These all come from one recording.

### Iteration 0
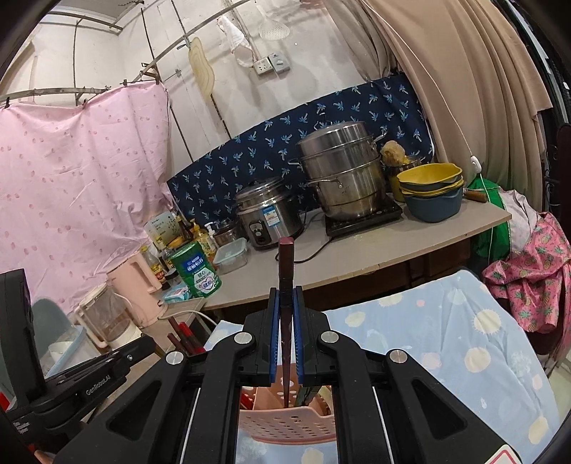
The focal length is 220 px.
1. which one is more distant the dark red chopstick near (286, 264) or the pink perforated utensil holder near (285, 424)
The pink perforated utensil holder.
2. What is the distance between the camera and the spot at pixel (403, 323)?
About 0.366 metres.
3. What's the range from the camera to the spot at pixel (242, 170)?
About 1.084 metres.
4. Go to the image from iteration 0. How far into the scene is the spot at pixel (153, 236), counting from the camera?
About 1.035 metres.

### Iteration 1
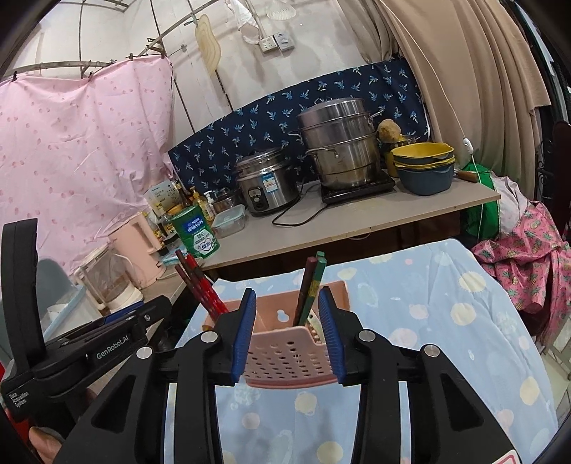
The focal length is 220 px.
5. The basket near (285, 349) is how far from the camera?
About 0.238 metres.
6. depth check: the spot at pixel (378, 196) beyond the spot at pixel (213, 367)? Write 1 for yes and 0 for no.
1
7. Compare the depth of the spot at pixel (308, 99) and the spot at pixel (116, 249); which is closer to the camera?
The spot at pixel (116, 249).
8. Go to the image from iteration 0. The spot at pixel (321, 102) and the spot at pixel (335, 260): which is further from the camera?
The spot at pixel (321, 102).
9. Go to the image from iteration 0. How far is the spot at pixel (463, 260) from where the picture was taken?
About 0.615 metres.
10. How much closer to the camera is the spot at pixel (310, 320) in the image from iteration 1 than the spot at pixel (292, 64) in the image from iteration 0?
0.632 metres.
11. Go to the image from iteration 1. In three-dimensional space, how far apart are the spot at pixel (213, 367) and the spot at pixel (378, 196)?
About 0.791 metres.
